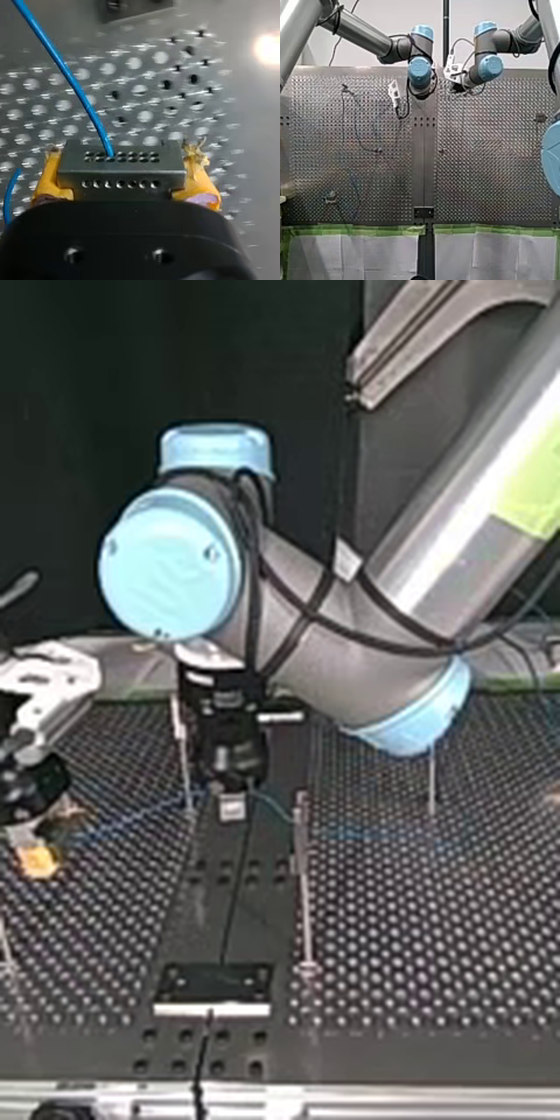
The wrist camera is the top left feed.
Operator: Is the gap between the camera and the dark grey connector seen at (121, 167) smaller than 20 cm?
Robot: yes
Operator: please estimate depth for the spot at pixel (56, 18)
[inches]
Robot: approximately 10.0 in
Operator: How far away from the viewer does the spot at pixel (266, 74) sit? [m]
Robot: approximately 0.259 m
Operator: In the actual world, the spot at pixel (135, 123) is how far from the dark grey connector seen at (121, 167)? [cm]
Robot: approximately 15.2 cm
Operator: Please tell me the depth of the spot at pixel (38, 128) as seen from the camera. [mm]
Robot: approximately 274 mm
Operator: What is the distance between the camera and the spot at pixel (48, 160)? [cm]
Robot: approximately 13.0 cm
